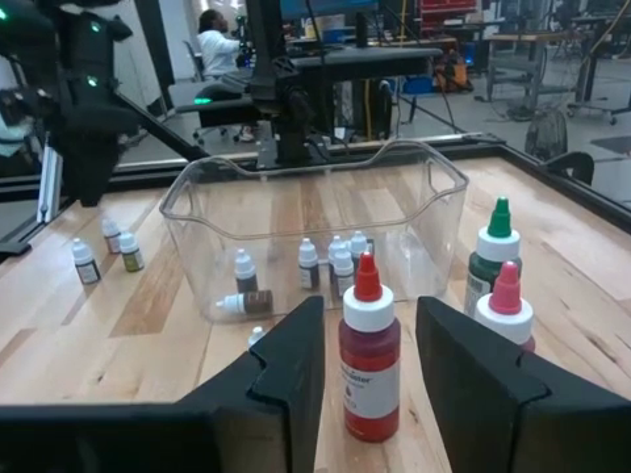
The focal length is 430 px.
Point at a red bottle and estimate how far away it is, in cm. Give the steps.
Location: (367, 355)
Opposite edges: (339, 347), (400, 347)
Apparent size = 400 - 339 = 61 px
True size ≈ 3.3 cm
Depth = focal length * true size / apparent size = 430 * 3.3 / 61 = 23.3 cm
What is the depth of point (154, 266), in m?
0.47
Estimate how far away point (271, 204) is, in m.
0.41
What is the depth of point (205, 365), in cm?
32.6
